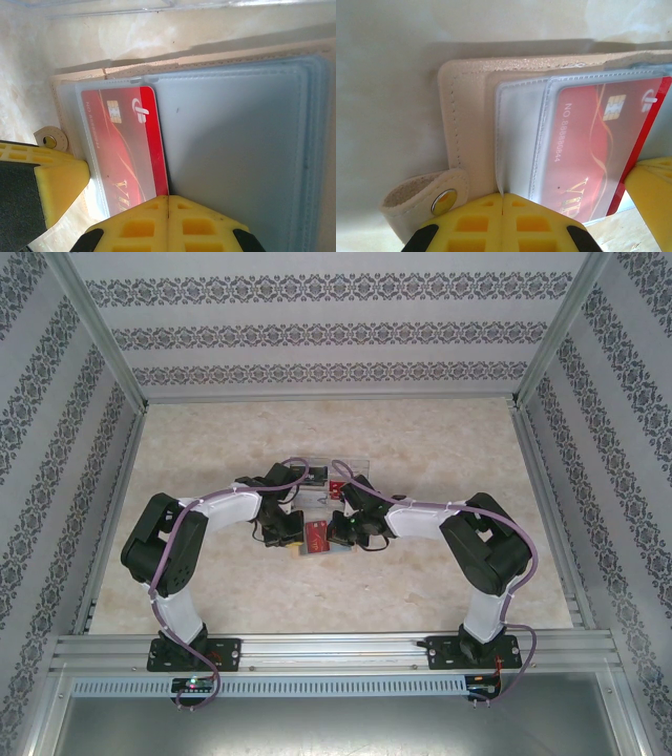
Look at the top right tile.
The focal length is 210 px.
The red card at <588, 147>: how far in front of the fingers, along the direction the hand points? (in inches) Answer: ~0.4 inches
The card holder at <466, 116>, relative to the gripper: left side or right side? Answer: left
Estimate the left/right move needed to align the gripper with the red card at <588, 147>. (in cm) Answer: right: 3.8 centimeters
